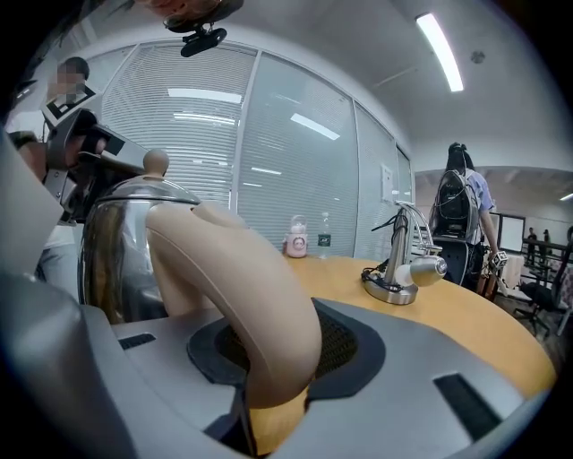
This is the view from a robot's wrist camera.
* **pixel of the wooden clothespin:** wooden clothespin not found
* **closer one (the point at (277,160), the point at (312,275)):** point at (312,275)
